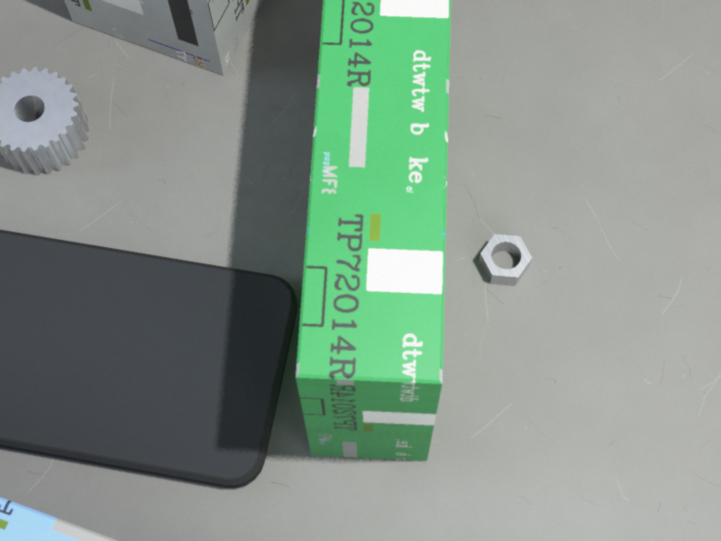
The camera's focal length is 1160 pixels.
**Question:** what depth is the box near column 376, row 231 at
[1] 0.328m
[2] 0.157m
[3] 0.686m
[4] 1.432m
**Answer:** [1]

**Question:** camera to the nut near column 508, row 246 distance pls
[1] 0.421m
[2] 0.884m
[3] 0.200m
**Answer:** [1]

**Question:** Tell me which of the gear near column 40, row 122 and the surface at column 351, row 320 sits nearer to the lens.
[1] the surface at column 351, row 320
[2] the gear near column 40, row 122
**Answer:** [1]

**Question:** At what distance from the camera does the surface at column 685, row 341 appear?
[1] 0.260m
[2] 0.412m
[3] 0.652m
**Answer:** [2]

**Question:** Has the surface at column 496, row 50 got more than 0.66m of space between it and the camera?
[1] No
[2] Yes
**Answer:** [1]

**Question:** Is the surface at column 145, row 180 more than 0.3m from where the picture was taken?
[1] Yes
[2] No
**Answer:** [1]

